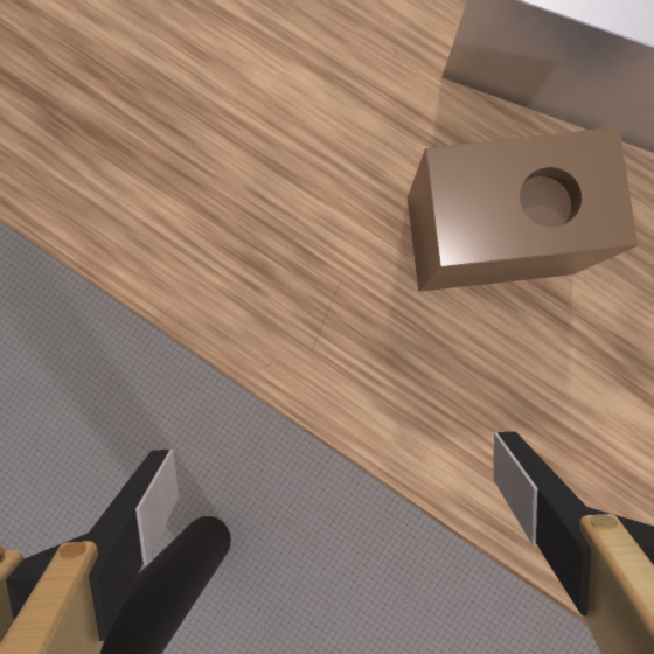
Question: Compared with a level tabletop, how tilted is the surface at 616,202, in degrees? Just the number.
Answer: 0

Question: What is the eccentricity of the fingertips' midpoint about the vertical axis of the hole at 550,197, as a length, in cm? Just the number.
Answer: 13

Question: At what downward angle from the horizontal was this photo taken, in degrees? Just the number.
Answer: 85

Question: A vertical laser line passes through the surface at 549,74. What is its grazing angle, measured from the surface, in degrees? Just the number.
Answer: 0

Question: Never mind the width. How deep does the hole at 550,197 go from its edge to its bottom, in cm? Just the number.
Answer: 1

